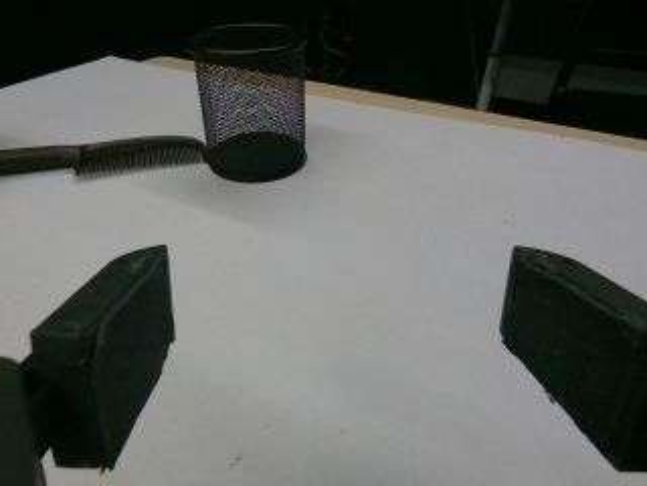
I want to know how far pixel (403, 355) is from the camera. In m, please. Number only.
0.215
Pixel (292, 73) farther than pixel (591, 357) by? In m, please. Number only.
0.231
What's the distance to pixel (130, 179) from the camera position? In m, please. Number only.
0.344
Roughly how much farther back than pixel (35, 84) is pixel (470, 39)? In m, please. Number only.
1.277
